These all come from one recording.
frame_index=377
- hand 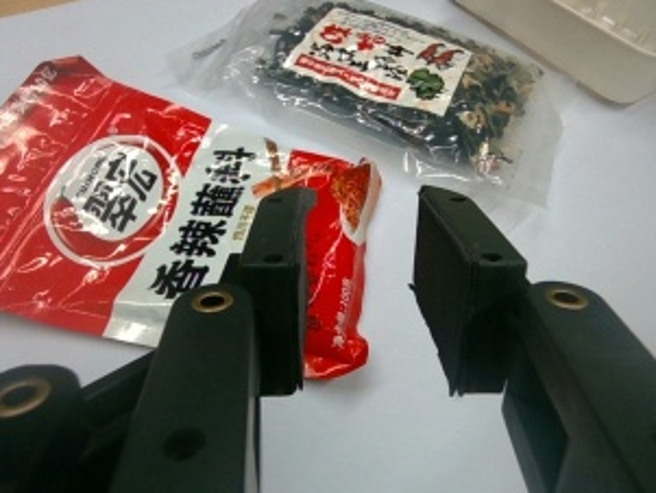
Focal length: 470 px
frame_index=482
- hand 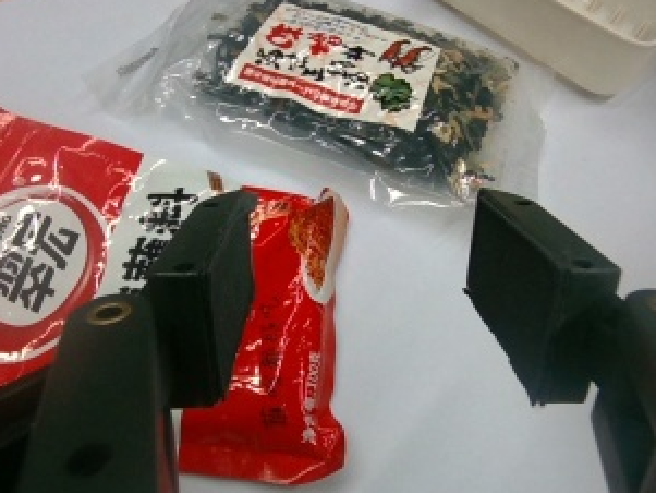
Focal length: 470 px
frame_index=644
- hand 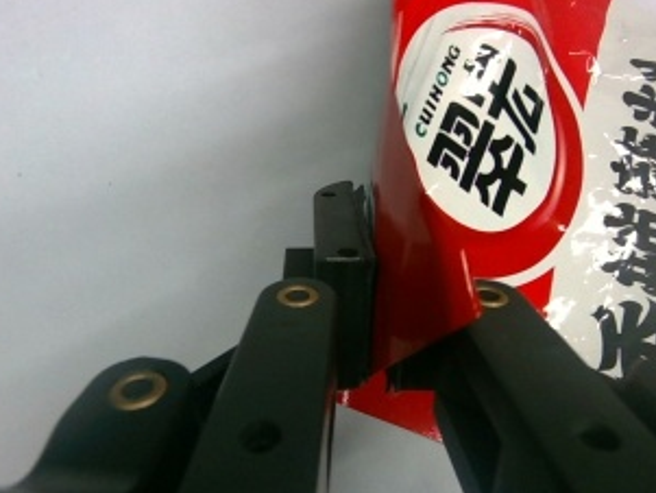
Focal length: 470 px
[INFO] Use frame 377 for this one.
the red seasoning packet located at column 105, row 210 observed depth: 9.9 in
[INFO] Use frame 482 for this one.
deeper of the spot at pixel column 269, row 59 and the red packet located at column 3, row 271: The spot at pixel column 269, row 59
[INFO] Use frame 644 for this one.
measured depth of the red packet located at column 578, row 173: 5.0 in
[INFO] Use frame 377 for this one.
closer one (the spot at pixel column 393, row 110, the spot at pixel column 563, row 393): The spot at pixel column 563, row 393
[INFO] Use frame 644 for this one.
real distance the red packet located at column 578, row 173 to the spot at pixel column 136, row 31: 4.9 in
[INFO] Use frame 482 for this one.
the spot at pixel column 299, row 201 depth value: 9.7 in
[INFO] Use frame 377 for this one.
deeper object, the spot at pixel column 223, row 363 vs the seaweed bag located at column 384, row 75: The seaweed bag located at column 384, row 75
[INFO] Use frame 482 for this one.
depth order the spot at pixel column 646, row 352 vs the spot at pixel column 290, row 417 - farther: The spot at pixel column 290, row 417
